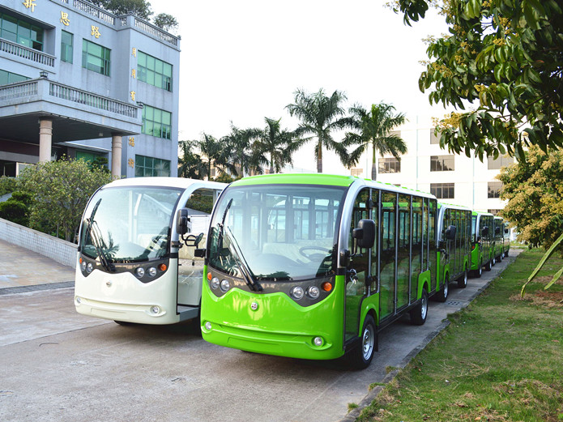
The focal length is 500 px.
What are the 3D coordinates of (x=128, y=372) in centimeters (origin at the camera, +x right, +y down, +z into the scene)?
(-195, 206, 637)

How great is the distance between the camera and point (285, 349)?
229 inches

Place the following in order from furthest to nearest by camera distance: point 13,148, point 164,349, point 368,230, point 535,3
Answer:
point 13,148
point 164,349
point 368,230
point 535,3

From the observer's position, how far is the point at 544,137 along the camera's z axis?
391 centimetres

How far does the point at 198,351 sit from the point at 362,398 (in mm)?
2885

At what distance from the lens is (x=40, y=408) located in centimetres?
512

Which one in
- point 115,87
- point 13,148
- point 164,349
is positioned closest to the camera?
point 164,349

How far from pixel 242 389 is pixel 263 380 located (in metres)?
0.41

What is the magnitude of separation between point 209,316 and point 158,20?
4858cm

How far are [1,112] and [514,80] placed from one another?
24.4m

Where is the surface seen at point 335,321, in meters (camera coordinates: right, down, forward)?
(0.62, 1.28, 5.75)

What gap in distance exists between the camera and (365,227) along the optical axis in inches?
232

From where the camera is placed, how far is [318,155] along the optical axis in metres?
36.3

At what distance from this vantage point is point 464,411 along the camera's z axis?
502 centimetres

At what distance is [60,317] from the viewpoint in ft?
31.2

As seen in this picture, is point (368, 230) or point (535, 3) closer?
point (535, 3)

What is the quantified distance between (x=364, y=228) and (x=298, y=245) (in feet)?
2.78

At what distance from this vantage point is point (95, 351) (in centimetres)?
730

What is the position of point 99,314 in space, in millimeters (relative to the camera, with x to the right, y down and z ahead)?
(-2800, 1593, 7676)

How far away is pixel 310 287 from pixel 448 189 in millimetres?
54991

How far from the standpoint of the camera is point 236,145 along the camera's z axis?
46.1 m

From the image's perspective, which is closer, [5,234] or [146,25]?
[5,234]
